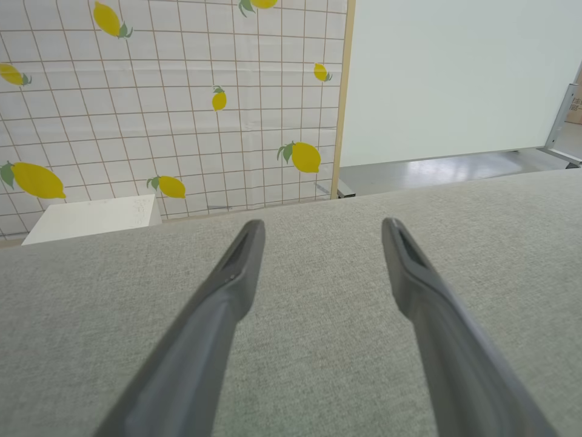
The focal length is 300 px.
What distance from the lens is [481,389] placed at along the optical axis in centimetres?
5.1

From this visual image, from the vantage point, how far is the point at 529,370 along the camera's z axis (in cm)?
12.9

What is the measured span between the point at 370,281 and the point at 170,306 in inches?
4.59

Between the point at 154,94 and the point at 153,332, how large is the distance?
0.580 metres

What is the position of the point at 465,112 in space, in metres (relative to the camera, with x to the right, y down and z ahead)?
(0.649, -0.394, 1.026)

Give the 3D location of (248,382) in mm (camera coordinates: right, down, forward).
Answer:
(-18, 70, 129)

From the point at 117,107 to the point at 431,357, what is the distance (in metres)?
0.696

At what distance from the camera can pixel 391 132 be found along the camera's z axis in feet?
3.228

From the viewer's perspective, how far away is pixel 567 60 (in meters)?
1.030

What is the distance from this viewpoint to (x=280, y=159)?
2.461 ft

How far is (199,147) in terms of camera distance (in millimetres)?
680

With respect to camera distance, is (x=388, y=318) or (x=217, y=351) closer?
(x=217, y=351)

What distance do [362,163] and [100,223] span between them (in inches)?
30.99

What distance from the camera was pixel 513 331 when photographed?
148mm

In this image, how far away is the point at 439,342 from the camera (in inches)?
2.44

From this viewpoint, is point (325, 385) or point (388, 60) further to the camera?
point (388, 60)

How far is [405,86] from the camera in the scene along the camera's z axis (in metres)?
0.905

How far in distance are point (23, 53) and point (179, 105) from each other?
0.263 meters

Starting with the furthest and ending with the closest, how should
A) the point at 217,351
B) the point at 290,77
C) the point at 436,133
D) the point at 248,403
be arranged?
the point at 436,133
the point at 290,77
the point at 248,403
the point at 217,351

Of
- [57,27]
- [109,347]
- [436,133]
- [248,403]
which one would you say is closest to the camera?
[248,403]

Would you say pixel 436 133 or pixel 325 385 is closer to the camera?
pixel 325 385

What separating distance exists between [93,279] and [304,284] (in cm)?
13.1

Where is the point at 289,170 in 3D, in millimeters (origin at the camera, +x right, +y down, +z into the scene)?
(-3, -129, 772)
